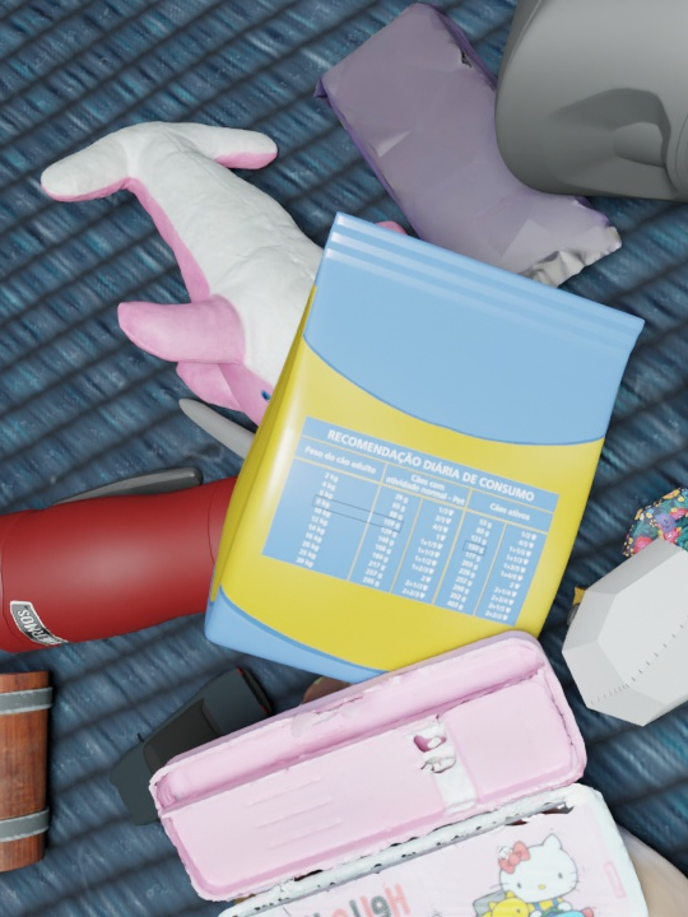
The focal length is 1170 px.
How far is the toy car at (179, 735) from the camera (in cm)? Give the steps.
Opposite edges: (123, 803), (256, 678)
Actual size ≈ 10.6 cm
Size in pixels = √((256 − 123)² + (803 − 678)²) = 183 px
Depth = focal length × actual size ÷ size in pixels = 1170 × 10.6 ÷ 183 = 67.8 cm
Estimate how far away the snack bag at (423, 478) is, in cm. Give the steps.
Opposite edges: (485, 264), (340, 680)
Actual size ≈ 21.3 cm
Size in pixels = √((485 − 340)² + (680 − 264)²) = 441 px
Depth = focal length × actual size ÷ size in pixels = 1170 × 21.3 ÷ 441 = 56.5 cm
